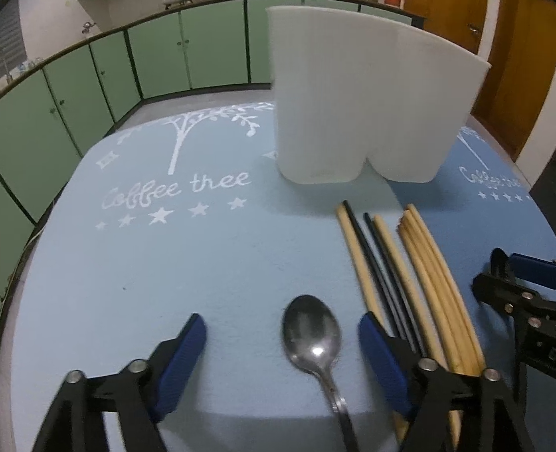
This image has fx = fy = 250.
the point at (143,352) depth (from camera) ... 10.2 centimetres.
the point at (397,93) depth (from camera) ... 12.5 centimetres.
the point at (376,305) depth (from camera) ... 11.5 centimetres.
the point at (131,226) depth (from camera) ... 15.4 centimetres.
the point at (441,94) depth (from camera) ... 11.4 centimetres.
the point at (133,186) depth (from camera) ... 18.2 centimetres.
